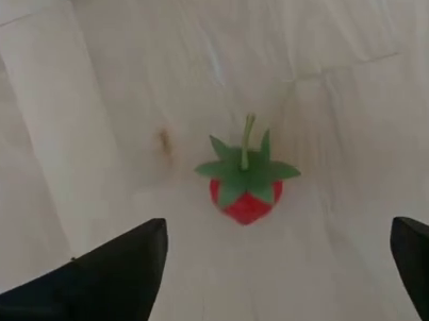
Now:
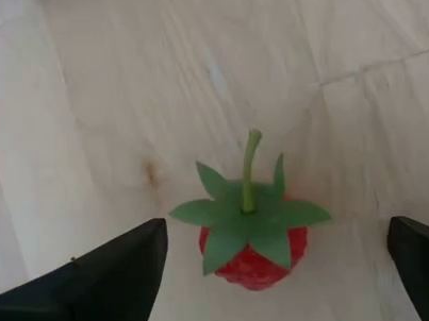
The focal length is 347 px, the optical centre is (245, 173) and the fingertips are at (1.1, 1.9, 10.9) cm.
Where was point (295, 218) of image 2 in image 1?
[277, 174]
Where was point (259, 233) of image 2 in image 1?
[253, 184]
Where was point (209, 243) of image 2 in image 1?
[222, 190]
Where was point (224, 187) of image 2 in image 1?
[228, 153]
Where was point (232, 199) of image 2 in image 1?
[233, 160]
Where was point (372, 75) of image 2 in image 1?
[329, 77]
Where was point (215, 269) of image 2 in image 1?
[222, 209]
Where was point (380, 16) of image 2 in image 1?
[337, 34]
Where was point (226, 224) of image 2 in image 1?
[230, 178]
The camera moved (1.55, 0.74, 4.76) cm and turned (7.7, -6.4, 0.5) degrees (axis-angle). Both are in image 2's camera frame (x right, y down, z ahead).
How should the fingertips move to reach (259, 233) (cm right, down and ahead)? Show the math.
Same point in image 1: (253, 184)
Lens distortion: small
With the camera's turn undone = (253, 184) rotated by (-7.7, 6.4, -0.5) degrees = (293, 231)
Shift in x = 293 - 259 = 34 px
Pixels from centre = 293 - 245 = 48 px
Depth = (focal length × move right - pixels from centre × move ahead) / shift = (347 × 1.55 - 48 × 4.76) / 34 = (537.85 - 228.48) / 34 = 309.37 / 34 = 9.1 cm
Right of the camera = (x - centre x) × depth / focal length = (259 - 245) × 9.1 / 347 = 0.4 cm
Down from the camera = (y - centre y) × depth / focal length = (233 - 173) × 9.1 / 347 = 1.6 cm
From the fingertips = (right, down, depth) - fingertips = (0.4, 1.6, 9.1) - (1.1, 1.9, 10.9) = (-0.7, -0.3, -1.8) cm
Would the fingertips close on that exact spot? yes
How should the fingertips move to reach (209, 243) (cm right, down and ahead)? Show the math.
Same point in image 1: (222, 190)
Lens distortion: small
With the camera's turn undone = (222, 190) rotated by (-7.7, 6.4, -0.5) degrees = (261, 237)
Shift in x = 261 - 209 = 52 px
Pixels from centre = 261 - 245 = 16 px
Depth = (focal length × move right - pixels from centre × move ahead) / shift = (347 × 1.55 - 16 × 4.76) / 52 = (537.85 - 76.16) / 52 = 461.69 / 52 = 8.9 cm
Right of the camera = (x - centre x) × depth / focal length = (209 - 245) × 8.9 / 347 = -0.9 cm
Down from the camera = (y - centre y) × depth / focal length = (243 - 173) × 8.9 / 347 = 1.8 cm
From the fingertips = (right, down, depth) - fingertips = (-0.9, 1.8, 8.9) - (1.1, 1.9, 10.9) = (-2.0, -0.1, -2.0) cm
Would the fingertips close on that exact spot? yes
